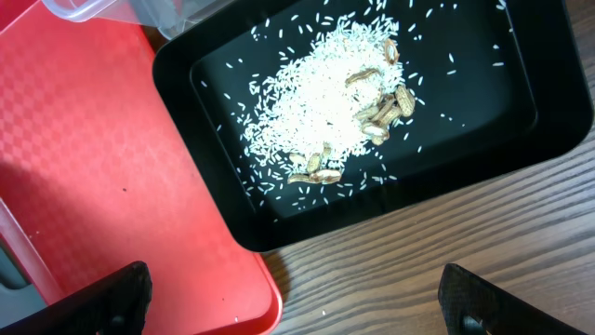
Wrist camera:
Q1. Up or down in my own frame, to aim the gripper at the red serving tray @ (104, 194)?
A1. down

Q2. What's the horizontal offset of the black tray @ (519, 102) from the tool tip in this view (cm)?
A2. right by 17.0

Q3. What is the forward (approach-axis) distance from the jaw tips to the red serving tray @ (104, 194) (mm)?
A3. 211

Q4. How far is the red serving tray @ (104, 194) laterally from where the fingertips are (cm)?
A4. left by 20.8

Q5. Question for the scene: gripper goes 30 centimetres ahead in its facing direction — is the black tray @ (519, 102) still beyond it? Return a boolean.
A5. false

